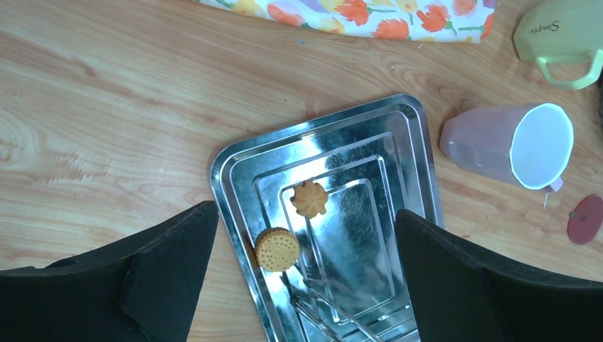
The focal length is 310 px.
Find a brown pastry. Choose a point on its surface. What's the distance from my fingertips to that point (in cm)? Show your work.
Where the fingertips would meet: pixel (305, 212), depth ≈ 14.9 cm
Brown pastry: pixel (311, 197), depth ≈ 34.5 cm
Forward = object depth − fingertip depth = 34.5 − 14.9 = 19.6 cm
Right of the fingertips ≈ 0.5 cm
Down from the fingertips ≈ 0.8 cm
Total distance = √(forward² + right² + down²) = √(19.6² + 0.5² + 0.8²) = 19.6 cm
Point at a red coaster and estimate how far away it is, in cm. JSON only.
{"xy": [584, 222], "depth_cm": 50.4}
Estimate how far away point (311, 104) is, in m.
0.333
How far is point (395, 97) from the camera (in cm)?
35.1
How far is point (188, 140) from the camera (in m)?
0.303
